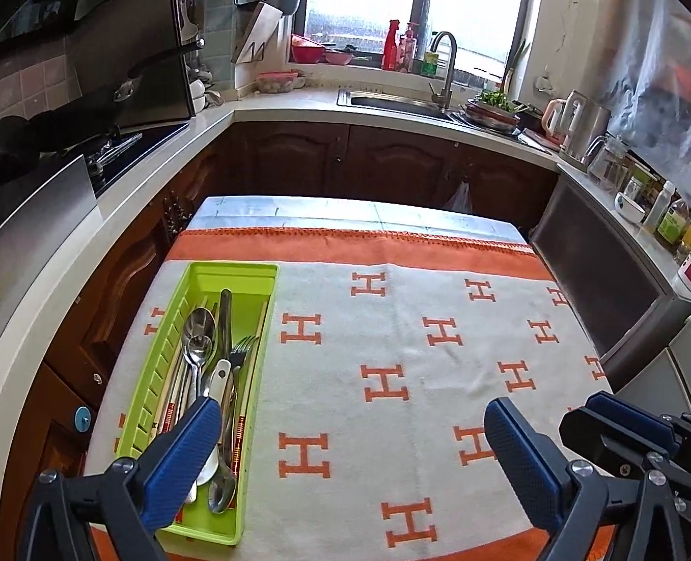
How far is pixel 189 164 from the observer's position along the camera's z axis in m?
0.605

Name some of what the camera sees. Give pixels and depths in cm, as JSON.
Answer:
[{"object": "green utensil tray", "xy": [209, 373], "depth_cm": 28.5}, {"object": "fork", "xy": [244, 348], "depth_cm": 30.1}]

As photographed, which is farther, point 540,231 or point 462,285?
point 540,231

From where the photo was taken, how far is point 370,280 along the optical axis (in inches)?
16.91

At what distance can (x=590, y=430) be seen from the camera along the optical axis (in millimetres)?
87

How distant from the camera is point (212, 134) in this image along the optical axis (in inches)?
26.14

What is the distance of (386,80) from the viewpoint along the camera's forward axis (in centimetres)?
118.6

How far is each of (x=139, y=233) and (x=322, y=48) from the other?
117.2 cm

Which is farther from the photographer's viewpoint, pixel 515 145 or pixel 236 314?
pixel 515 145

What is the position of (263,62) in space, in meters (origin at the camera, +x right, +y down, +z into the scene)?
(-0.327, -0.882, 1.003)

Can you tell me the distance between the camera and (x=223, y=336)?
0.993 ft

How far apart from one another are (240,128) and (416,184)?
22.71 inches

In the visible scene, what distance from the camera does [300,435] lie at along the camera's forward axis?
26.3 cm

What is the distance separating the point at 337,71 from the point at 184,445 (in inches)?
57.41

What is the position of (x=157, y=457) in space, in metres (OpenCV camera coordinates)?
(-0.055, 0.049, 0.067)

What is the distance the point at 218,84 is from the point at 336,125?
0.470 m

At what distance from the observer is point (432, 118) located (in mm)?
882

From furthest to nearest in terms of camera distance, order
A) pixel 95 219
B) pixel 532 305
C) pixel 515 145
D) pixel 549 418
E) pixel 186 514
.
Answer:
pixel 515 145 → pixel 532 305 → pixel 95 219 → pixel 549 418 → pixel 186 514
